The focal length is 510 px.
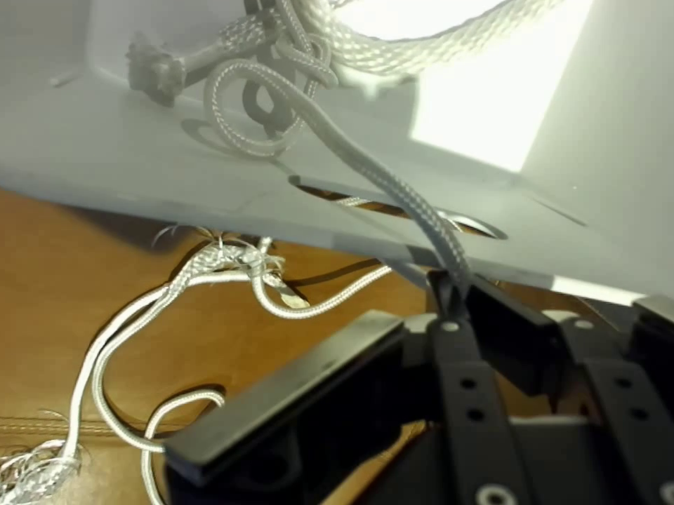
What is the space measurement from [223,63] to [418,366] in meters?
0.206

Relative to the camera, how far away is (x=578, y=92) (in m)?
0.313

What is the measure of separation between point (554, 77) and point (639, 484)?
313 millimetres

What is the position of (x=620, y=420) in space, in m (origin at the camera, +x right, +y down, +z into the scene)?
(0.047, 0.028, 0.082)

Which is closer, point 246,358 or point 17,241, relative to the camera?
point 17,241

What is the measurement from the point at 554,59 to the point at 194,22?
218 millimetres

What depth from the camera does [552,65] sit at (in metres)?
0.323

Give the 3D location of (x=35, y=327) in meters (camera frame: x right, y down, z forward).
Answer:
(-0.180, 0.045, 0.323)

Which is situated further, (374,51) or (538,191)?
(538,191)

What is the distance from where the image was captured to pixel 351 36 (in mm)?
272

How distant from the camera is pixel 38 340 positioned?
327mm

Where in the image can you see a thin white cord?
(410,199)

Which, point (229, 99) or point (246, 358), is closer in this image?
point (229, 99)

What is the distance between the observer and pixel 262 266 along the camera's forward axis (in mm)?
332

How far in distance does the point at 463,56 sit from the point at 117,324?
0.267 meters

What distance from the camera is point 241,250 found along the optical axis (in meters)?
0.323

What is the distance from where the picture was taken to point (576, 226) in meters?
0.291

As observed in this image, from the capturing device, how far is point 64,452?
0.363 m
